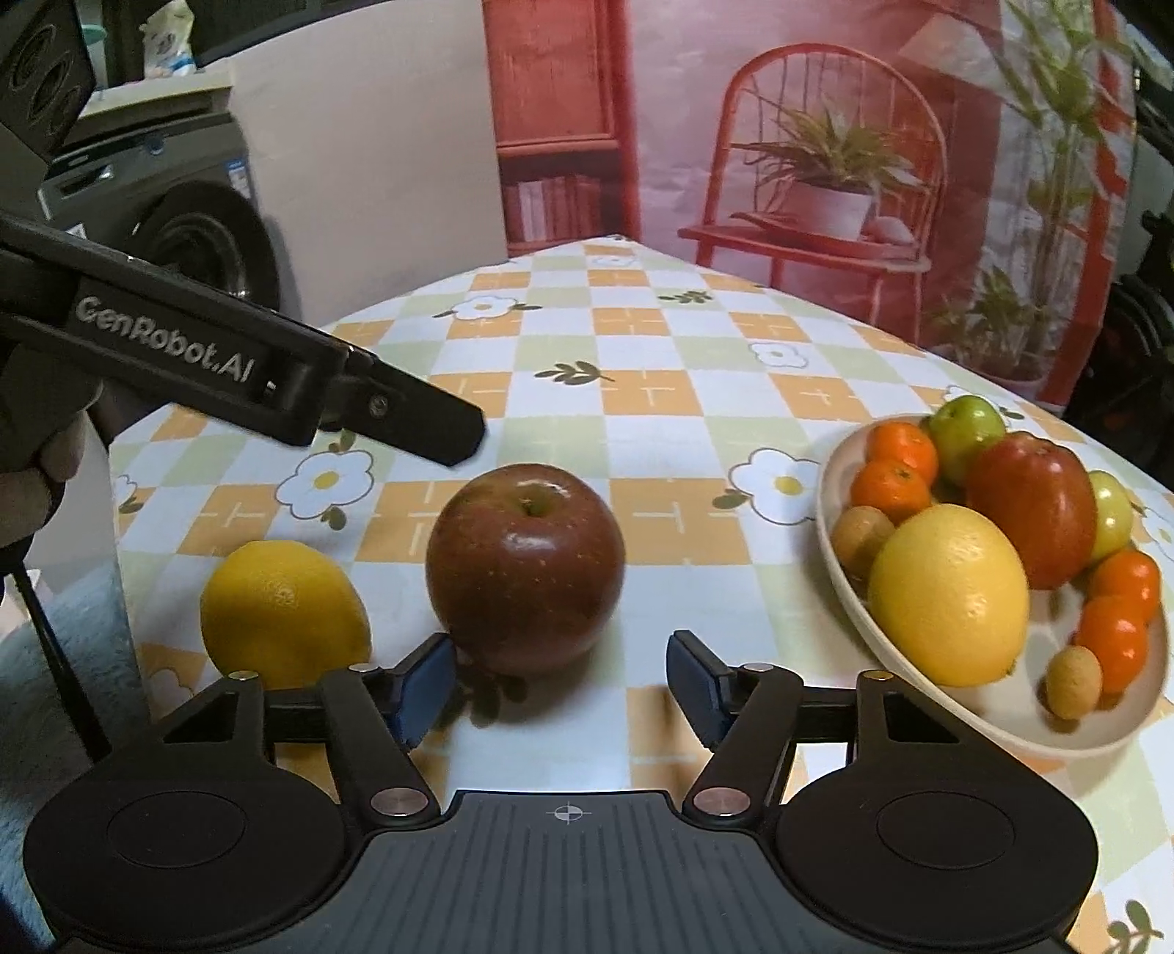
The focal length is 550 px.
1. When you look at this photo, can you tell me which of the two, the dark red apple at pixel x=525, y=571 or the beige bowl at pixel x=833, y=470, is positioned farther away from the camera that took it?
beige bowl
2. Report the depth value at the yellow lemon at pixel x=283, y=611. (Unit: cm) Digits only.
14.3
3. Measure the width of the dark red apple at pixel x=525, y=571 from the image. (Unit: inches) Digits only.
2.4
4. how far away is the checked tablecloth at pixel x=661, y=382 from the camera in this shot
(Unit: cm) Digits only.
32.1
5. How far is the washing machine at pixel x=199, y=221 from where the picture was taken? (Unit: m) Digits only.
0.795
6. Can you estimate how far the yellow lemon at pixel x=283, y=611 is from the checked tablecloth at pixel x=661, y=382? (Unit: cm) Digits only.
25.1
